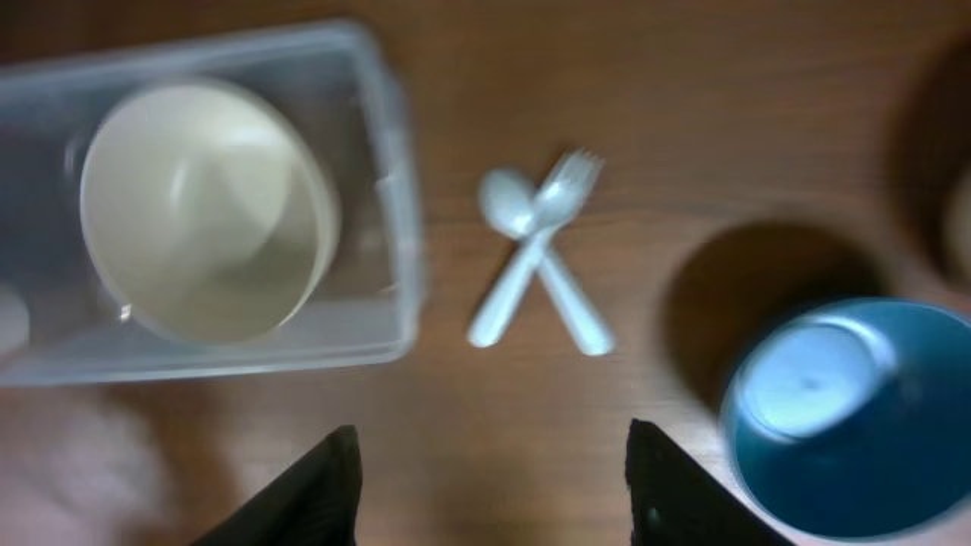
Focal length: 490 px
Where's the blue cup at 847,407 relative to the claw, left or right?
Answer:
right
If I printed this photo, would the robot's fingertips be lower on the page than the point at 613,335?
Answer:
yes
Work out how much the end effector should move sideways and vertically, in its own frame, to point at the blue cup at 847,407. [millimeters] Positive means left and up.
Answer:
(-272, -172)
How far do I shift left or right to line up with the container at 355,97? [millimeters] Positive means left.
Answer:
+92
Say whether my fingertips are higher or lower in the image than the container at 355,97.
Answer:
lower
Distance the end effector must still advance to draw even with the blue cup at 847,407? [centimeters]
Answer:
21.9
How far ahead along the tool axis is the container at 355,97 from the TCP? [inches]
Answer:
11.8
